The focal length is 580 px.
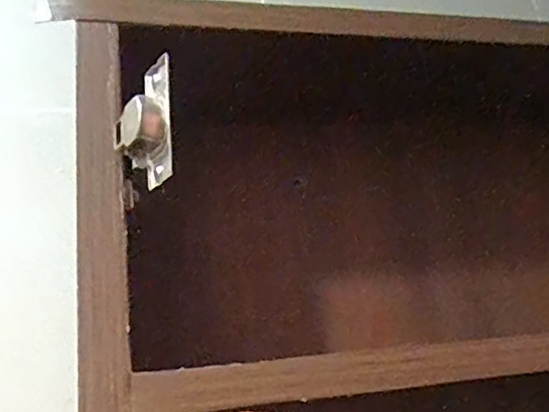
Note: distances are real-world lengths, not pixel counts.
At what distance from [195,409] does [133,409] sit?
0.028m

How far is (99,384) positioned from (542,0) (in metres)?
0.876

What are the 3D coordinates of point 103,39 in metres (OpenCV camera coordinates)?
(-0.093, -0.090, 0.316)

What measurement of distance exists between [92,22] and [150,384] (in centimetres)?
19.3

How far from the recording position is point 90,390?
0.864 feet

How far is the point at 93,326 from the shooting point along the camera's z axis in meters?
0.272

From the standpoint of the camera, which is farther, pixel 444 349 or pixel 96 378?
pixel 444 349

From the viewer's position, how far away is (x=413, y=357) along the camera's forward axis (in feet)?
0.986

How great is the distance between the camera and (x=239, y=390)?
0.276 metres

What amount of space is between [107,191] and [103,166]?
0.045ft

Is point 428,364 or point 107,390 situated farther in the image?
point 428,364

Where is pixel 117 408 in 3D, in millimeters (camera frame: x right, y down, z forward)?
(-71, 91, 263)

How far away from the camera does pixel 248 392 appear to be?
276mm

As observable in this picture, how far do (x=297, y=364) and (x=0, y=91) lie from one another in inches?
19.62

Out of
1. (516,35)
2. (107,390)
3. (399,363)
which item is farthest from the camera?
(516,35)

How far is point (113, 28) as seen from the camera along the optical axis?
0.320 m

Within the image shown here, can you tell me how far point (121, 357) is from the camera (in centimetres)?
27.0

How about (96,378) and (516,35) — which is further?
(516,35)

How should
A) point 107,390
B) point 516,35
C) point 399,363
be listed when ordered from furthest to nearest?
point 516,35, point 399,363, point 107,390

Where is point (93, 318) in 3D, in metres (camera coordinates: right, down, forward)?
(-0.085, 0.053, 0.273)

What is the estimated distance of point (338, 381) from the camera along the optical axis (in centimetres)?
28.8

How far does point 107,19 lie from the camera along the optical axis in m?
0.320

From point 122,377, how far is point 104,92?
146 millimetres
